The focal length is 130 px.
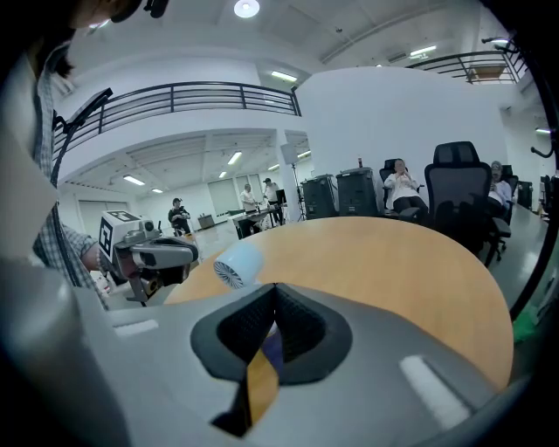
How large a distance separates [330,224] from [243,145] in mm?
3801

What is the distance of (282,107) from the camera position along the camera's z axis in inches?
103.34

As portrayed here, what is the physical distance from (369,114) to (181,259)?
9.598 feet

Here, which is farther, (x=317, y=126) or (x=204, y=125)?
(x=317, y=126)

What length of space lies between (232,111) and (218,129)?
471 mm

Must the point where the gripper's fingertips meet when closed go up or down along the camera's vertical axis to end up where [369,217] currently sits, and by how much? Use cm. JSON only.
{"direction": "up", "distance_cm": 7.3}

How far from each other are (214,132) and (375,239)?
8.998 feet

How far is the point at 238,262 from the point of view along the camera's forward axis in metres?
0.152

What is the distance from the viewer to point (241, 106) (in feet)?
7.097

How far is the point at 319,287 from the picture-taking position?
0.283 metres

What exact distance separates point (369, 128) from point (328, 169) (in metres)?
1.176

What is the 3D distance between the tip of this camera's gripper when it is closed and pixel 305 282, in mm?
241

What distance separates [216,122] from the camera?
1.846m

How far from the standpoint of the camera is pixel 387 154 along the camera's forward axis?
65.37 inches

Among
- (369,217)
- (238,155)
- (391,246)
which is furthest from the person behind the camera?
(238,155)

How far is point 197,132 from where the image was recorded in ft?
5.801

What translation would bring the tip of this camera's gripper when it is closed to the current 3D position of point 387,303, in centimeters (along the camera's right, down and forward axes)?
(21.3, 10.2, 7.7)

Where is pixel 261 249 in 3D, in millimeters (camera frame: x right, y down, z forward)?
(-74, 121, 564)

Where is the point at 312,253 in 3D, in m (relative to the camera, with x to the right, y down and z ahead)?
(0.115, 0.110, 0.438)

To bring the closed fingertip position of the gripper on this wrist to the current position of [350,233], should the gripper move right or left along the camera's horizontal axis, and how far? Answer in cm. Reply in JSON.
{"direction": "right", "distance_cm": 30.6}

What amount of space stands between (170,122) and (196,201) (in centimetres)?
350.4

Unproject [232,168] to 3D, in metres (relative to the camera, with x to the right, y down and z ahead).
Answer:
(-1.631, -1.906, 4.365)

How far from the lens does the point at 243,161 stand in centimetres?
433.7

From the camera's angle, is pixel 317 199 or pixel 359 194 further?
pixel 317 199

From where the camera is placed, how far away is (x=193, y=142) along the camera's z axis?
7.882 feet

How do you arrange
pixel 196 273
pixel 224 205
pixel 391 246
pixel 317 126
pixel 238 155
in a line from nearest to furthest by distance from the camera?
pixel 391 246 → pixel 196 273 → pixel 317 126 → pixel 238 155 → pixel 224 205

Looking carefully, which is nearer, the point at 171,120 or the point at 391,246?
the point at 391,246
